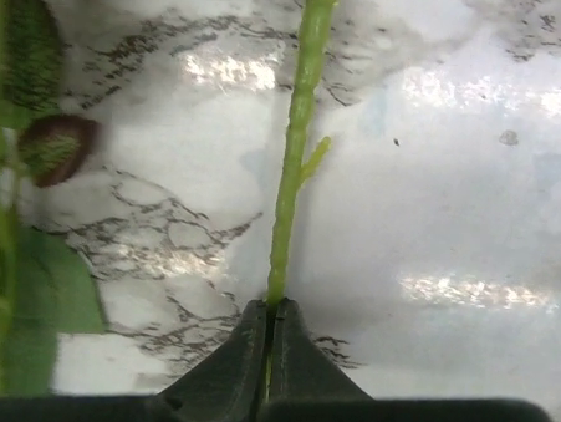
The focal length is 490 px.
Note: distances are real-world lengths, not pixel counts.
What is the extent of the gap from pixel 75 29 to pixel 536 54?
0.121 metres

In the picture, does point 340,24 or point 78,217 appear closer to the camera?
point 340,24

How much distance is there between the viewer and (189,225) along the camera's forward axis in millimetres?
146

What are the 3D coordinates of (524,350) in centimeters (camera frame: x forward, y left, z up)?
(14.7, -7.7, -4.4)

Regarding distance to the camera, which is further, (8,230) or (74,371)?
(74,371)

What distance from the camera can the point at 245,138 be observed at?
13.8cm

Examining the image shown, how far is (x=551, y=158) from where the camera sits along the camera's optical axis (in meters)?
0.132

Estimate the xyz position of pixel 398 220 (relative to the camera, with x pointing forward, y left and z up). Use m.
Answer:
(0.140, -0.034, -0.003)

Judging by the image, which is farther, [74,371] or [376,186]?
[74,371]

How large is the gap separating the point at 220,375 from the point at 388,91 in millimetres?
85

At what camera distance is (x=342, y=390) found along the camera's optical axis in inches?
3.07

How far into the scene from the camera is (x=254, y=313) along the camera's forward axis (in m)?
0.128

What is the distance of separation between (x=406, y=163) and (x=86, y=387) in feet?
0.423

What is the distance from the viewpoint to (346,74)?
131 mm

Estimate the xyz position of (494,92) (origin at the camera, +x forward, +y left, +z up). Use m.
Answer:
(0.129, -0.056, 0.031)

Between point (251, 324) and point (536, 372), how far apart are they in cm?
9.7

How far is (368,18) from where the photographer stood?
0.127 meters

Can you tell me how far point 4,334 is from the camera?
150 mm

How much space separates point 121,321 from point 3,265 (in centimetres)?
3.8

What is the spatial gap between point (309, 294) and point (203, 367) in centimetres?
6.2

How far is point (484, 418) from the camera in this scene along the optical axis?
3.1 centimetres
